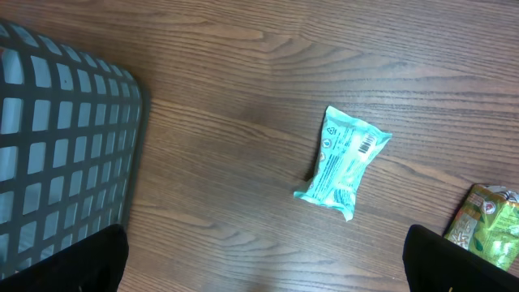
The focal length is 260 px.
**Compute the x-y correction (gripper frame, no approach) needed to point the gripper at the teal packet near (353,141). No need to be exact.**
right: 12 centimeters and down: 7 centimeters

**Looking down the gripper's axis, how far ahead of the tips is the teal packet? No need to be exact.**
23 centimeters

